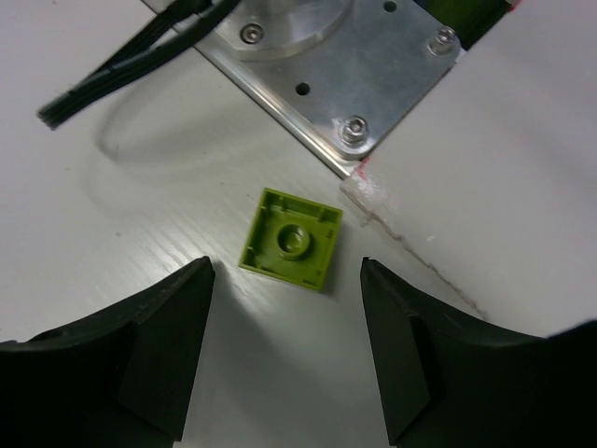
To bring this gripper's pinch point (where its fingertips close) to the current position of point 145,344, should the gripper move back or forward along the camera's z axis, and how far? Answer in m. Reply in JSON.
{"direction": "back", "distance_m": 0.060}

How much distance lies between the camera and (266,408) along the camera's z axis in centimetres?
14.3

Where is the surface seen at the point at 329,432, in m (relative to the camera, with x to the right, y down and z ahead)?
(0.011, 0.082, 0.142)

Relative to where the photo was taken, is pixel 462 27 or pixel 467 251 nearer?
pixel 467 251

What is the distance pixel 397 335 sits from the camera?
0.10 meters

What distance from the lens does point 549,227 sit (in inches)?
6.12

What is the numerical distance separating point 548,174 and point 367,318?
0.10 m

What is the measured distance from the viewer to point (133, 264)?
0.15 m

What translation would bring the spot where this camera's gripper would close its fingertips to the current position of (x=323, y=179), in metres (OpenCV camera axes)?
(0.016, -0.038, 0.014)

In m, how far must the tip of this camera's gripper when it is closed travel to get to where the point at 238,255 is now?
0.02

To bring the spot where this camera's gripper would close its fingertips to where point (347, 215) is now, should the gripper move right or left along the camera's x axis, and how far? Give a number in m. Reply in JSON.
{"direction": "right", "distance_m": 0.027}

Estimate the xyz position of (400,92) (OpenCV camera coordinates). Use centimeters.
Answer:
(4.4, -5.8, 16.1)

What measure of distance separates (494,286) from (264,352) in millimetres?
99

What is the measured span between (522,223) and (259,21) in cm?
14.3

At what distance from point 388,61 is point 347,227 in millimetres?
77

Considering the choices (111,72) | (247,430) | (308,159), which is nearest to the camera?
(111,72)

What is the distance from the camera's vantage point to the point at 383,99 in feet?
0.53

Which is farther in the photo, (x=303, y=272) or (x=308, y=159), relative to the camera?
(x=308, y=159)

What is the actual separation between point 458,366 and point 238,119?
14.0 cm

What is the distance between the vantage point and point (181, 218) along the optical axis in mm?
158

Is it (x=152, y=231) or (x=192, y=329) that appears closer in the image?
(x=192, y=329)

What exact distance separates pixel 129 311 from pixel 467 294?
0.13m

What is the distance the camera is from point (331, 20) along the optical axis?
6.28 inches

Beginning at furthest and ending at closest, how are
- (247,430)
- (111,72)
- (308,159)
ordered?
1. (308,159)
2. (247,430)
3. (111,72)

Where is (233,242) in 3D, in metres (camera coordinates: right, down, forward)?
(-0.029, 0.008, 0.156)

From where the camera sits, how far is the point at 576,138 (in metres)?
0.16

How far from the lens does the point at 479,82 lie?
0.17m
